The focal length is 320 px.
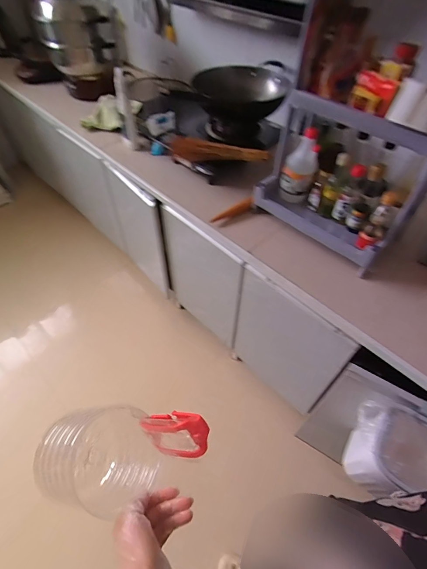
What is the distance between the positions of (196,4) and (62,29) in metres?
0.574

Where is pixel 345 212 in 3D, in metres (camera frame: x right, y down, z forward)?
(0.380, -0.208, 0.912)

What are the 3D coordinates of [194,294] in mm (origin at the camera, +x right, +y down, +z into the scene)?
(-85, 45, 1392)

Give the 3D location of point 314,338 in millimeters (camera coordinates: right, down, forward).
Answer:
(290, 157, 913)

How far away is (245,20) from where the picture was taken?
111.8 centimetres

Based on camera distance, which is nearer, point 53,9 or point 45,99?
point 53,9

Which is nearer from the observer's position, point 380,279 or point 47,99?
point 380,279

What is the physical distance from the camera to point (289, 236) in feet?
2.998

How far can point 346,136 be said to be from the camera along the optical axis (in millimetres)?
849

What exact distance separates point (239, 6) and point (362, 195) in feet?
2.656

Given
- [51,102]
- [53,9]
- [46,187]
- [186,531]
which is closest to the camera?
[186,531]

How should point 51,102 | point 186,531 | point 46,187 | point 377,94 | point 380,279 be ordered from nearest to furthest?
point 377,94, point 380,279, point 186,531, point 51,102, point 46,187

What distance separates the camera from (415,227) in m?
1.130

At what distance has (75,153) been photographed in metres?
1.434

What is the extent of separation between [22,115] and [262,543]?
2.358 meters

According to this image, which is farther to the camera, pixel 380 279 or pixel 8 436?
pixel 8 436

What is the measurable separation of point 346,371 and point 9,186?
239.1 centimetres

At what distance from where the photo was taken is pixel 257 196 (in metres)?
0.948

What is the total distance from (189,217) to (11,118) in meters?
1.576

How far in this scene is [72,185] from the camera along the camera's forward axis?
169.7 cm

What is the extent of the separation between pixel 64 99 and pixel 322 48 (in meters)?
1.239

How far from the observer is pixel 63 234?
248.5cm

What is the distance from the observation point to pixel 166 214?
115.1 centimetres
